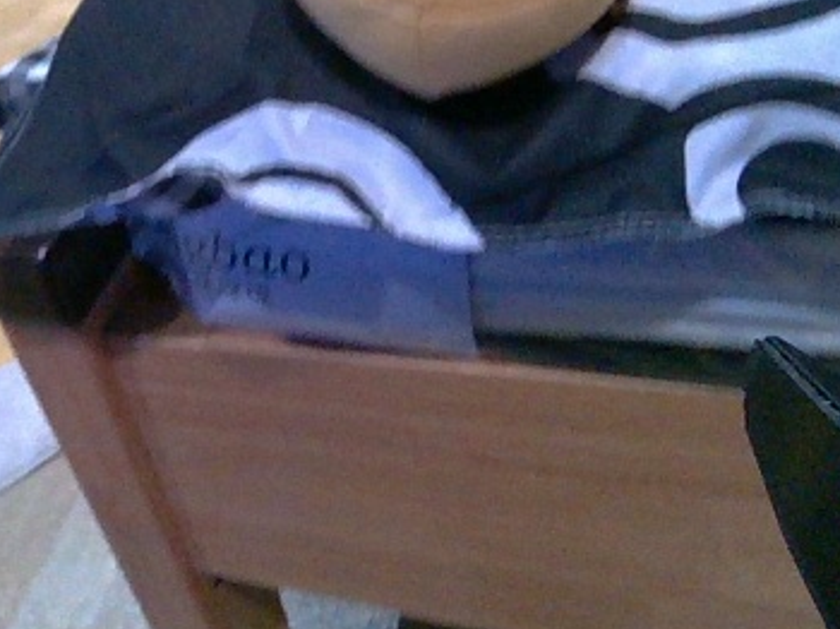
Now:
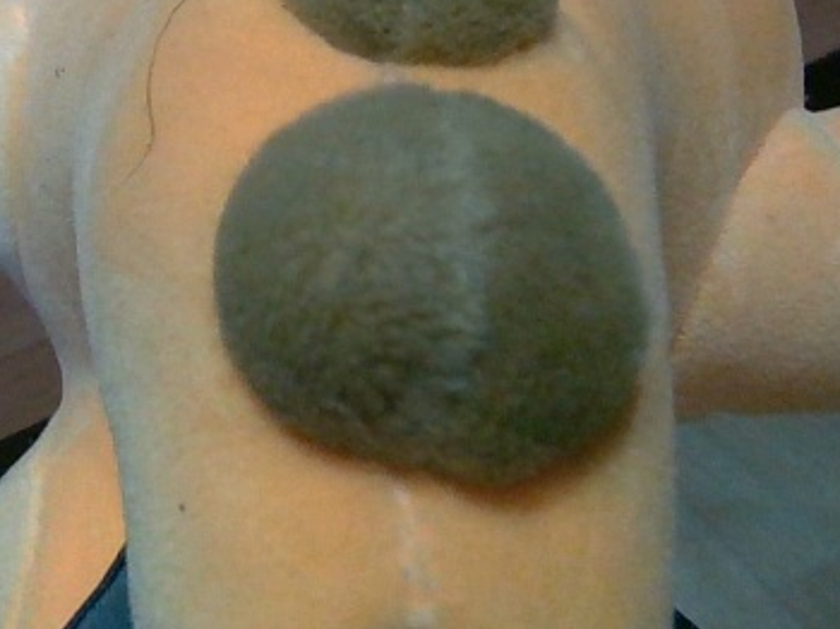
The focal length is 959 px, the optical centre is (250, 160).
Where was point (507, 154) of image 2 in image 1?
moved
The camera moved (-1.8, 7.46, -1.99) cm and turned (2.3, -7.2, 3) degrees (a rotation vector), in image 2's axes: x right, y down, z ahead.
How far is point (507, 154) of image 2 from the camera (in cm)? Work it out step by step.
Match in image 1: it moved, so can't triangulate
Depth by eye ≈ 6.1 cm
